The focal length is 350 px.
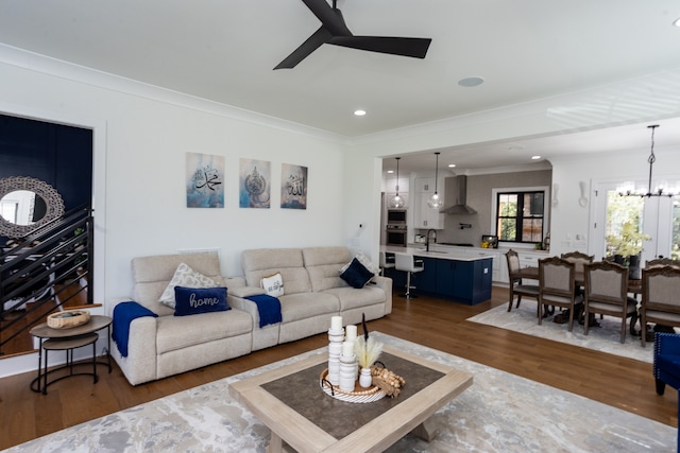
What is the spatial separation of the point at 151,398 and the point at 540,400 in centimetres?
312

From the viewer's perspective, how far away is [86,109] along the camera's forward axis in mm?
3381

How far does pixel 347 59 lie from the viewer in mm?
2967

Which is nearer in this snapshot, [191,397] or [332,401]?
[332,401]

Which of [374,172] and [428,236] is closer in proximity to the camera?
[374,172]

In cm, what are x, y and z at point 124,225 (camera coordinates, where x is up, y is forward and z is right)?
(1, 363, -225)

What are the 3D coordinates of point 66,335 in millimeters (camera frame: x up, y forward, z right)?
(-857, 2725, -2143)

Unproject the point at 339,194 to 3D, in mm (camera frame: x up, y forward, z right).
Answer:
(545, 5949, -9)

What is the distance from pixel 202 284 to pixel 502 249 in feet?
21.4

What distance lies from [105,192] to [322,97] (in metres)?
2.47

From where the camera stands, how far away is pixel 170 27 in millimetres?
2508

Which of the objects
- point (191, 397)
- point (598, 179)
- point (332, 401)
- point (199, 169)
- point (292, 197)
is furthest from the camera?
point (598, 179)

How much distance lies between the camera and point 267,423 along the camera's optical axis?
1.80 m

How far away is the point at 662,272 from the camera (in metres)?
3.90

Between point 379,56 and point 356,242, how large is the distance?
3402 millimetres

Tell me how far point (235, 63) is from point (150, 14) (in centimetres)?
82

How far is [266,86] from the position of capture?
364 cm

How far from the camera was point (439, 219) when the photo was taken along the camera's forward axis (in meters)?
8.93

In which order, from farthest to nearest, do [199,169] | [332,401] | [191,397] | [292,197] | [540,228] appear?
1. [540,228]
2. [292,197]
3. [199,169]
4. [191,397]
5. [332,401]

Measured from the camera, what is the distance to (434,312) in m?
5.50

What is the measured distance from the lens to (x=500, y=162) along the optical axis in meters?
7.55

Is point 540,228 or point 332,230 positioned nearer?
point 332,230

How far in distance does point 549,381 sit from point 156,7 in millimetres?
4327
